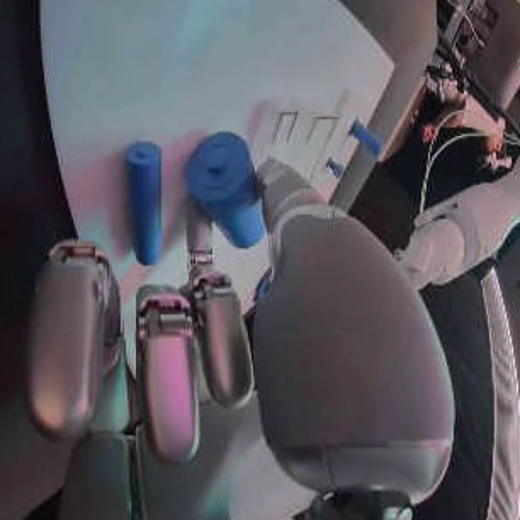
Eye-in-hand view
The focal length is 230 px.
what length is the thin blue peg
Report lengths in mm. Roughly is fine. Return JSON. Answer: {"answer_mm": 48}
